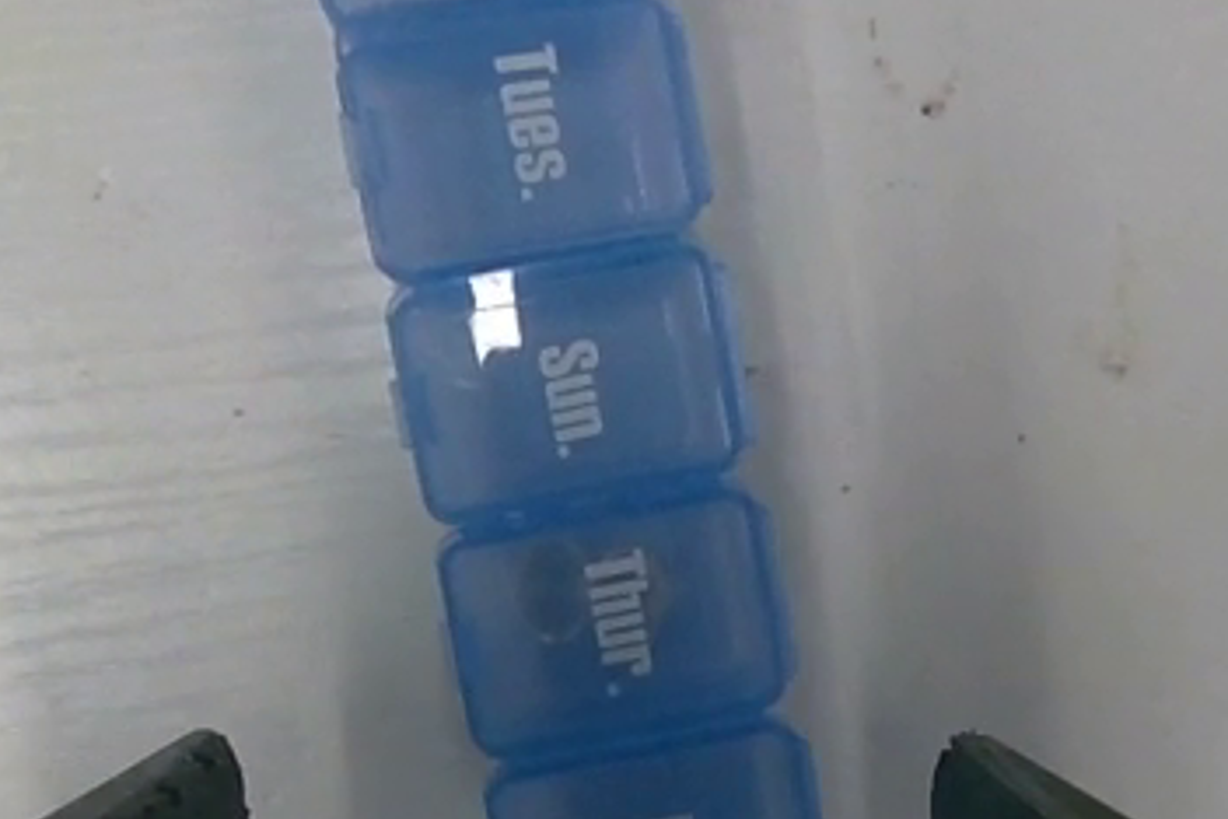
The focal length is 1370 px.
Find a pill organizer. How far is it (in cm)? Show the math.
Location: (572, 383)
Opposite edges: (404, 413), (731, 353)
Apparent span = √((731 − 404)² + (413 − 353)²) = 332 px
Real span ≈ 3.8 cm
Depth = focal length × real span / apparent span = 1370 × 3.8 / 332 = 15.7 cm
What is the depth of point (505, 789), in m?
0.161
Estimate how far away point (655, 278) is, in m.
0.155
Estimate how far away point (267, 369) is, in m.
0.176
